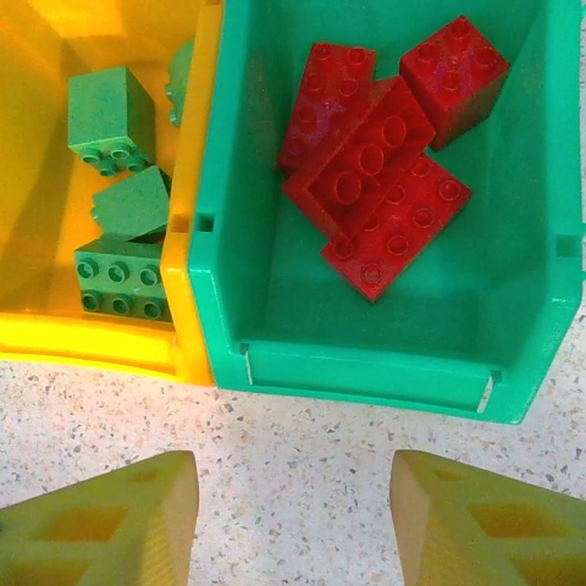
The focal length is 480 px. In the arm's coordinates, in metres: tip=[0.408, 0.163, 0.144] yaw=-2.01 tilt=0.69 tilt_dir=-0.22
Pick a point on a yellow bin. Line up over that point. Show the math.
Yellow bin: at (5, 244)
Where the gripper would land: (343, 431)
Error right in the picture: about -0.154 m
Error up in the picture: about 0.087 m
Picture right, in the arm's axes = (cos(yaw), sin(yaw)) = (cos(-2.01), sin(-2.01)) = (-0.425, -0.905)
Picture up, in the arm's axes = (-sin(yaw), cos(yaw)) = (0.905, -0.425)
Move = error right * picture right + error up * picture up = -0.154 * (-0.425, -0.905) + 0.087 * (0.905, -0.425) = (0.144, 0.102) m
New position = tip + move = (0.408, 0.163) + (0.144, 0.102) = (0.552, 0.265) m
Distance to move = sqrt(0.144^2 + 0.102^2) = 0.176 m
Already lined up (within 0.02 m)? 0.176 >= 0.02, so no
